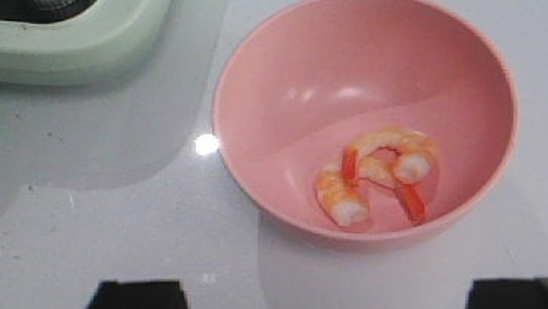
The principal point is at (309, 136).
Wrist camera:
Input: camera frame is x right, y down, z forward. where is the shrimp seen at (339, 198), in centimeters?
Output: (1.4, 2.9, 35.1)
